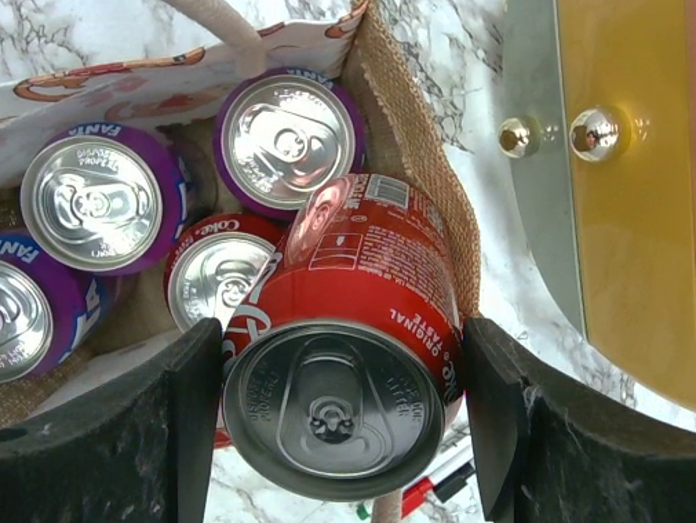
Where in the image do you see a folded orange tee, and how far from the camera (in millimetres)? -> This image doesn't seem to have a folded orange tee in it.
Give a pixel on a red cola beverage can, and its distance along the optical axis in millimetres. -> (349, 313), 121 millimetres
